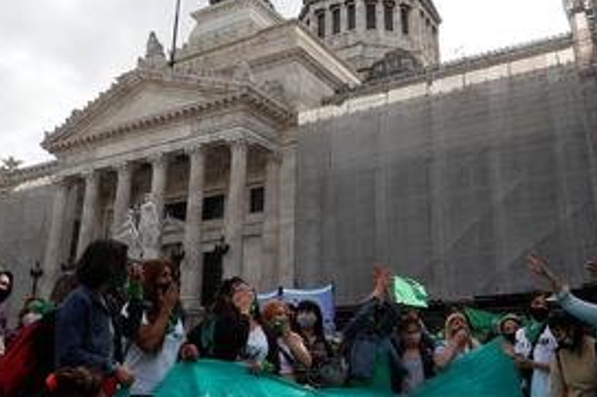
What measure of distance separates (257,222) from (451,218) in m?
11.0

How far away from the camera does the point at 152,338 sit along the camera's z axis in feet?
18.3

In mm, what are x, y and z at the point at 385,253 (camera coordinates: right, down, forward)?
(3421, 2094, 27022)

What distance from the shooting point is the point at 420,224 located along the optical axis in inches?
1042

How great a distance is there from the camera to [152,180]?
1405 inches

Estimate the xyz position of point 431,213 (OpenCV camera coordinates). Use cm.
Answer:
(509, 55, 2623)

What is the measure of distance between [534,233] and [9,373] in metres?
21.8

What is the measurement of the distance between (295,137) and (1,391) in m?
29.2

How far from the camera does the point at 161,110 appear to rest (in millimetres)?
35276

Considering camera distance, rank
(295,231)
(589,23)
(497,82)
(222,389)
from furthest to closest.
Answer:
1. (295,231)
2. (497,82)
3. (589,23)
4. (222,389)

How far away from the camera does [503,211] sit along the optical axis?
2454 cm

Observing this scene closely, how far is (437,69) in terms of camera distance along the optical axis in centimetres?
2969

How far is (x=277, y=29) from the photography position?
38721mm

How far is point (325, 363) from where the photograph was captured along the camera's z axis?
8.10m

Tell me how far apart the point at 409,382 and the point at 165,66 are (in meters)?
32.0

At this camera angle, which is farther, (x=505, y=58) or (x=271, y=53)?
(x=271, y=53)

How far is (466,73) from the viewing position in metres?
28.2

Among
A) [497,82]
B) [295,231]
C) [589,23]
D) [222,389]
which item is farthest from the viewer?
[295,231]

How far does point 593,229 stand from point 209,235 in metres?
18.4

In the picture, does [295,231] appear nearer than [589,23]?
No

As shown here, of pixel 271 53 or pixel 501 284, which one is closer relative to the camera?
pixel 501 284

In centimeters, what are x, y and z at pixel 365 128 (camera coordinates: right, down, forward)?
(290, -303, 2940)

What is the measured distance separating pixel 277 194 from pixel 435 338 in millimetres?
20637
